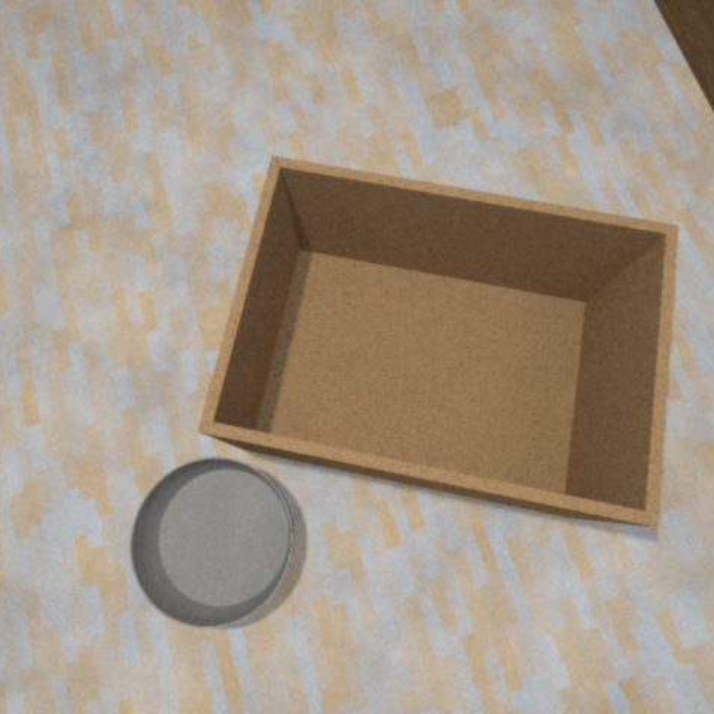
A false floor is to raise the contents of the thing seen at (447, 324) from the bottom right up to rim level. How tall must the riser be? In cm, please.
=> Approximately 12 centimeters
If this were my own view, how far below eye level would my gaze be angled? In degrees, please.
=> Approximately 76 degrees
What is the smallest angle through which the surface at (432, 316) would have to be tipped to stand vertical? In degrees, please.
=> Approximately 90 degrees
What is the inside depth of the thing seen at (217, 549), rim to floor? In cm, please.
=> Approximately 4 centimeters
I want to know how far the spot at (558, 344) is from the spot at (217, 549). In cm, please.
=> Approximately 30 centimeters
